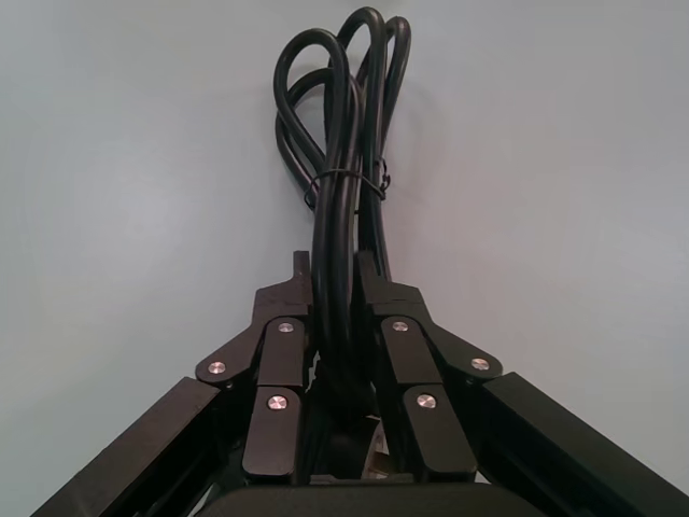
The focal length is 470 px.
The estimated depth of pixel (x=671, y=373) from the camera is 15.7 cm.
The real-world distance between pixel (x=552, y=152) and pixel (x=540, y=319) is approximately 6.9 cm.
In camera coordinates, pixel (x=61, y=263) has a depth of 18.4 cm.
From where the picture was taken, pixel (x=552, y=152) is about 19.1 cm away.
When pixel (x=540, y=319) and pixel (x=578, y=52) are compared by distance to the camera, the closer is pixel (x=540, y=319).
The z-distance from the camera to pixel (x=610, y=179) is 18.5 cm.
Along the camera's viewing axis, pixel (x=617, y=126) is 19.5 cm out.
Pixel (x=671, y=373) and pixel (x=578, y=52) sit about 13.7 cm from each other.
